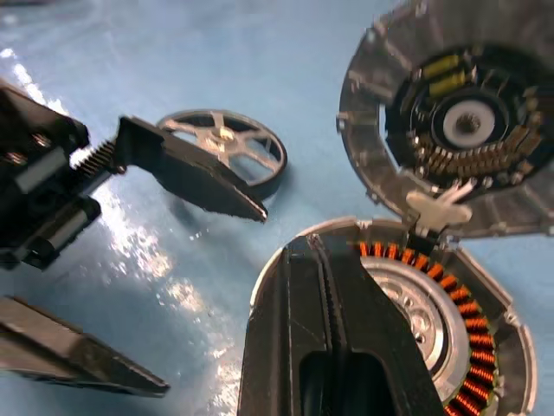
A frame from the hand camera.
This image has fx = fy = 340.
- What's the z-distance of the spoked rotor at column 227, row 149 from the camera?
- 21.1 centimetres.
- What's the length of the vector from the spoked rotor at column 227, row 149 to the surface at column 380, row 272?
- 11.8 centimetres.
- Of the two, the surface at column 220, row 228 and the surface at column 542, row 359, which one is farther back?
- The surface at column 220, row 228.
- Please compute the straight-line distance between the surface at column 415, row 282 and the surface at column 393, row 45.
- 9.1 centimetres.
